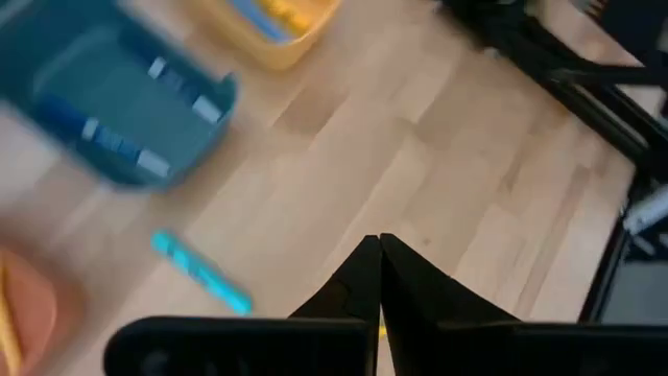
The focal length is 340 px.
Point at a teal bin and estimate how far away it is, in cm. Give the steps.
Position in the image: (110, 90)
Edges: (64, 147), (140, 24)
Size in pixels = √((140 - 64)² + (147 - 24)²) = 145 px
Actual size ≈ 14.3 cm
Distance from the camera = focal length · actual size / size in pixels = 340 · 14.3 / 145 = 33.5 cm
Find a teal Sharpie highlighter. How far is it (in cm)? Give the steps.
Position in the image: (189, 261)
Edges: (154, 234), (251, 311)
Size in pixels = √((251 - 154)² + (311 - 234)²) = 124 px
Actual size ≈ 12.2 cm
Distance from the camera = focal length · actual size / size in pixels = 340 · 12.2 / 124 = 33.5 cm
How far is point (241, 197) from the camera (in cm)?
36.5
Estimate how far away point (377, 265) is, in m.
0.08
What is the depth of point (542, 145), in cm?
48.8
